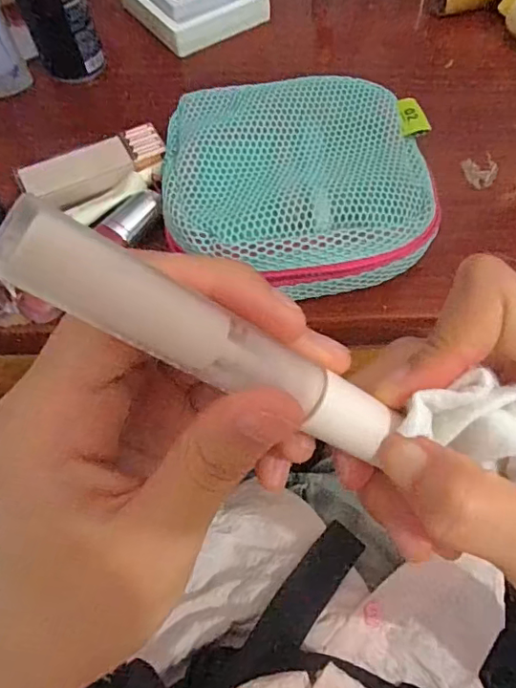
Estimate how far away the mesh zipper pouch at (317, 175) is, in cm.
30.8
